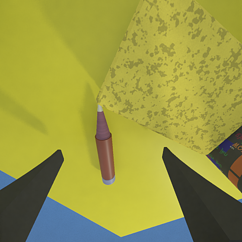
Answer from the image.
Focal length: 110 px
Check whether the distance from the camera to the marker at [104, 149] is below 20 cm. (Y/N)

Y

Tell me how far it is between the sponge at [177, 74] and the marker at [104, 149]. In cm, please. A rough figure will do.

9

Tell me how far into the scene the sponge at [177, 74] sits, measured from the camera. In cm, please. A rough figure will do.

7

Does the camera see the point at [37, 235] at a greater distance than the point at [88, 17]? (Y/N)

Y

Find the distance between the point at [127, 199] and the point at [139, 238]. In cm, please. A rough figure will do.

246

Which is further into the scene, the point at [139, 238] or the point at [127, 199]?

point at [139, 238]

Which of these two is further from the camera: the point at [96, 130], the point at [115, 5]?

point at [96, 130]

